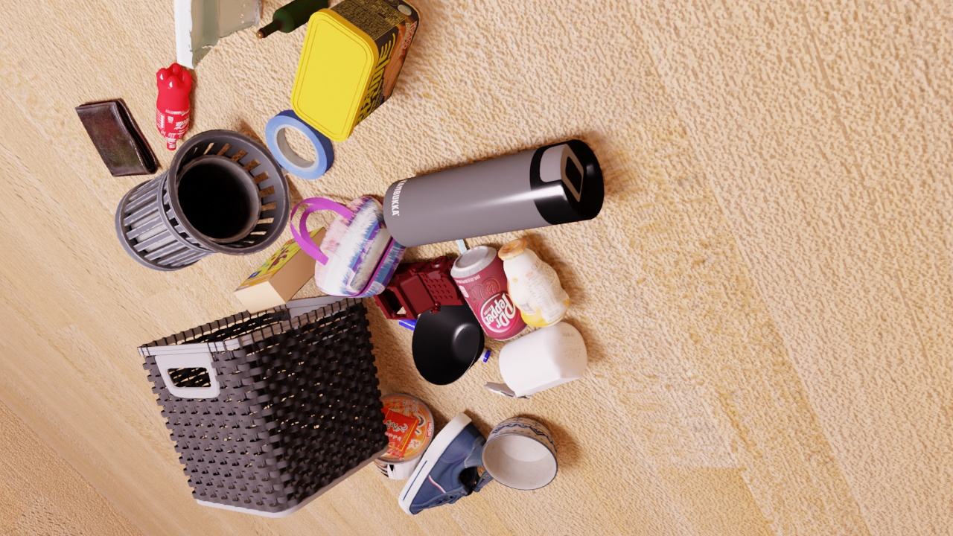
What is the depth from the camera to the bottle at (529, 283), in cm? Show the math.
Opposite edges: (510, 241), (554, 324)
Real size across the view ≈ 11.2 cm
Size in pixels = √((554 − 510)² + (324 − 241)²) = 94 px
Focal length ≈ 680 px
Depth = focal length × real size ÷ size in pixels = 680 × 11.2 ÷ 94 = 81.0 cm
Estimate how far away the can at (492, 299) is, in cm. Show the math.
Opposite edges: (466, 250), (515, 336)
Real size across the view ≈ 12.4 cm
Size in pixels = √((515 − 466)² + (336 − 250)²) = 99 px
Depth = focal length × real size ÷ size in pixels = 680 × 12.4 ÷ 99 = 85.2 cm
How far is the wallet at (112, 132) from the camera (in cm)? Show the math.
Opposite edges: (98, 101), (140, 175)
Real size across the view ≈ 13.0 cm
Size in pixels = √((140 − 98)² + (175 − 101)²) = 85 px
Depth = focal length × real size ÷ size in pixels = 680 × 13.0 ÷ 85 = 104.0 cm
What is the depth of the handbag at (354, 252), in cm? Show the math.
Opposite edges: (299, 246), (404, 247)
Real size across the view ≈ 13.8 cm
Size in pixels = √((404 − 299)² + (247 − 246)²) = 105 px
Depth = focal length × real size ÷ size in pixels = 680 × 13.8 ÷ 105 = 89.4 cm
